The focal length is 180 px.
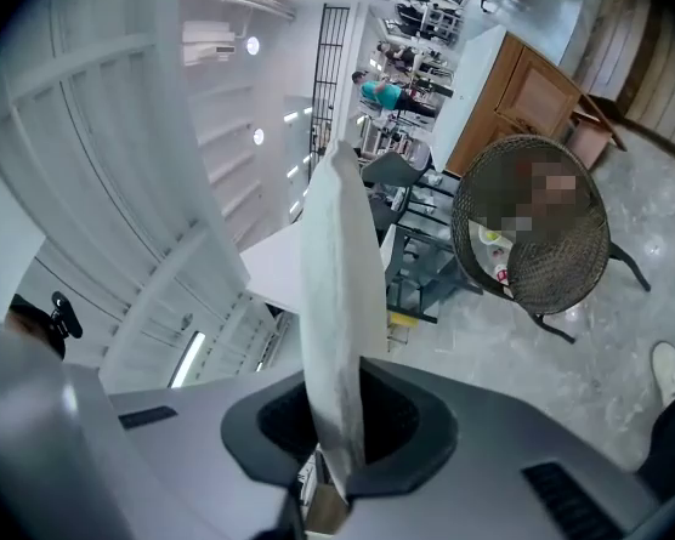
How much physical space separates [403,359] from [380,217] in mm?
1766

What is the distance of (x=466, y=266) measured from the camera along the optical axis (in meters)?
0.628

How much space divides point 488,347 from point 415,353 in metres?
1.072

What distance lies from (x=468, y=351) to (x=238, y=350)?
4.428m

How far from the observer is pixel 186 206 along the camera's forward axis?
67.51 inches

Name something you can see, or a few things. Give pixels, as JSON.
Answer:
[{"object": "chair", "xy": [533, 226]}, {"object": "cushion", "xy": [330, 280]}]

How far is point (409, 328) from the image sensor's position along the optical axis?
2282 mm

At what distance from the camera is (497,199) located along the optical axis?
0.543 metres

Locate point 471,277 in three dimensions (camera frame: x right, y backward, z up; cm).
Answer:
(51.3, -60.3, -2.8)

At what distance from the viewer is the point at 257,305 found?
13.155 ft

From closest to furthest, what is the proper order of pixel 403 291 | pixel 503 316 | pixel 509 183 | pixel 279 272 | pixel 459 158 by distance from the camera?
1. pixel 509 183
2. pixel 459 158
3. pixel 503 316
4. pixel 403 291
5. pixel 279 272

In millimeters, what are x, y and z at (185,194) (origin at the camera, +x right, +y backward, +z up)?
(-1677, -1614, 817)

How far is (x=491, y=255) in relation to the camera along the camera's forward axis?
43.42 inches

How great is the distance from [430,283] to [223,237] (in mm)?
2606

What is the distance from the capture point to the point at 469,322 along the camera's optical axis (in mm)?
1187

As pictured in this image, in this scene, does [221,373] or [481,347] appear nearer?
[481,347]

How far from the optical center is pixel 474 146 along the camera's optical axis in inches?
19.89

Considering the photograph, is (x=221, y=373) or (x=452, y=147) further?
(x=221, y=373)
